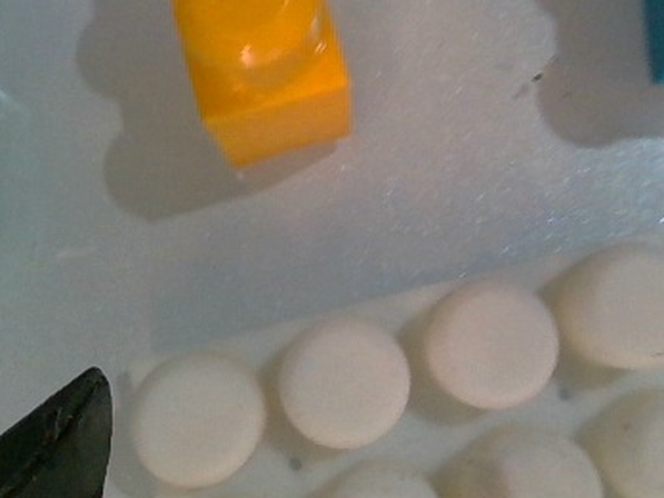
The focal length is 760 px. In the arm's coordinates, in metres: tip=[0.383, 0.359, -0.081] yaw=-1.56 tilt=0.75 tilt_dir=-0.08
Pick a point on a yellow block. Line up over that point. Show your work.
Yellow block: pixel (260, 46)
Where the gripper would land: (369, 401)
Error right in the picture ~ -0.025 m
Error up in the picture ~ 0.065 m
Picture right, in the arm's axes = (cos(yaw), sin(yaw)) = (cos(-1.56), sin(-1.56)) = (0.011, -1.000)
Picture up, in the arm's axes = (-sin(yaw), cos(yaw)) = (1.000, 0.011)
Move = error right * picture right + error up * picture up = -0.025 * (0.011, -1.000) + 0.065 * (1.000, 0.011) = (0.065, 0.026) m
Goal = tip + move = (0.383, 0.359) + (0.065, 0.026) = (0.448, 0.385) m
Length of the move = sqrt(0.065**2 + 0.026**2) = 0.070 m
Lined up already (within 0.02 m)? 0.070 >= 0.02, so no
